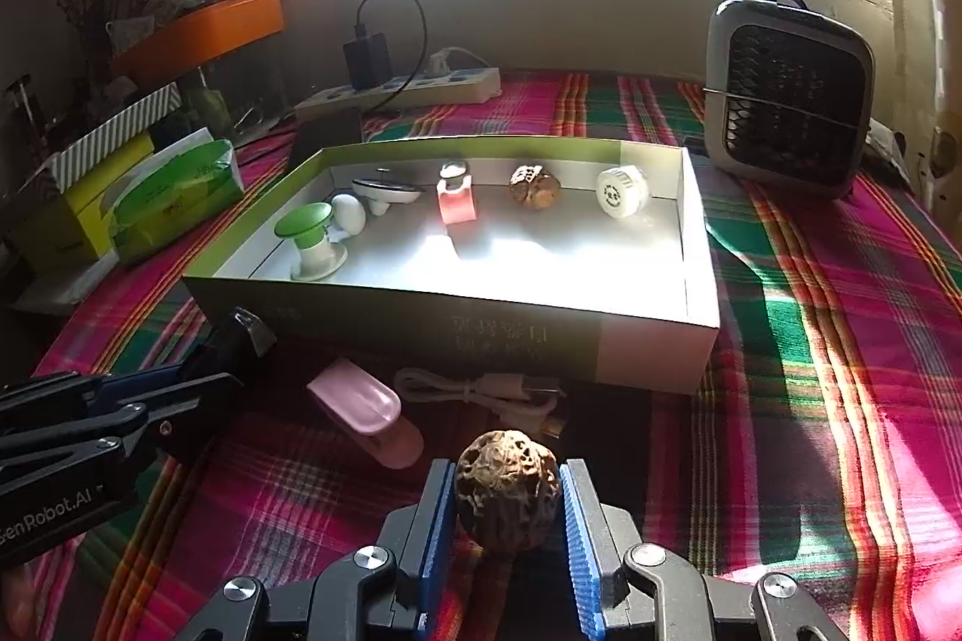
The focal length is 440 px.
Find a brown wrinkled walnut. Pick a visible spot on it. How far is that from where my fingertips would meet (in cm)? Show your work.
Where the fingertips would meet: at (507, 483), depth ≈ 12.9 cm
Brown wrinkled walnut: at (506, 489), depth ≈ 10.2 cm
Ahead = object depth - fingertip depth = 10.2 - 12.9 = -2.7 cm
Right of the fingertips ≈ 0.0 cm
Down from the fingertips ≈ -0.6 cm
Total distance = √(ahead² + right² + down²) = √((-2.7)² + 0.0² + (-0.6)²) = 2.8 cm
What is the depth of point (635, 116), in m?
0.355
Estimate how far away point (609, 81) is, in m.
0.444
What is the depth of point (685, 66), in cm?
44.7
